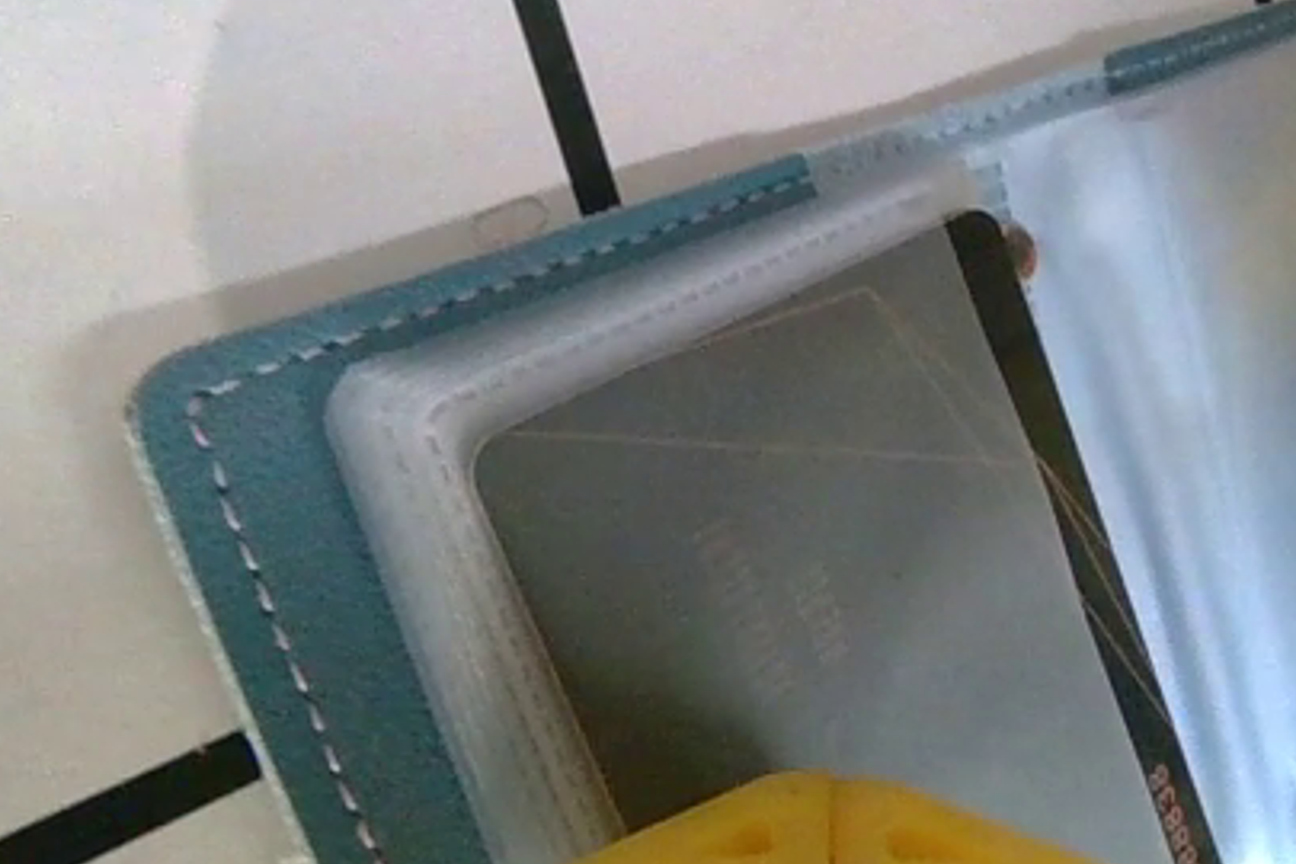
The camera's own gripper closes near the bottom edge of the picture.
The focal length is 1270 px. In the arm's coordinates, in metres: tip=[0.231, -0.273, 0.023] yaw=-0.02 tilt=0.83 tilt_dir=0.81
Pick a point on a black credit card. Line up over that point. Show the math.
Black credit card: pixel (804, 574)
Where the gripper would land: (703, 807)
Gap right in the picture ~ 0.003 m
Gap up in the picture ~ 0.020 m
Picture right, in the arm's axes = (cos(yaw), sin(yaw)) = (cos(-0.02), sin(-0.02)) = (1.000, -0.020)
Picture up, in the arm's axes = (-sin(yaw), cos(yaw)) = (0.020, 1.000)
Move = gap right * picture right + gap up * picture up = 0.003 * (1.000, -0.020) + 0.020 * (0.020, 1.000) = (0.003, 0.020) m
Goal = tip + move = (0.231, -0.273) + (0.003, 0.020) = (0.234, -0.253) m
Distance to move = sqrt(0.003**2 + 0.020**2) = 0.02022 m
Lined up to begin with (within 0.02 m)? 0.02022 >= 0.02, so no
